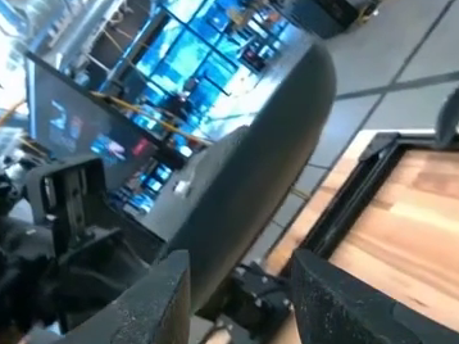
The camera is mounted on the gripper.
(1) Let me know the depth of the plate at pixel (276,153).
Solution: It's about 14.8 centimeters away.
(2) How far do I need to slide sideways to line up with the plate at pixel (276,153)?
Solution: It's 1.4 centimeters to the right.
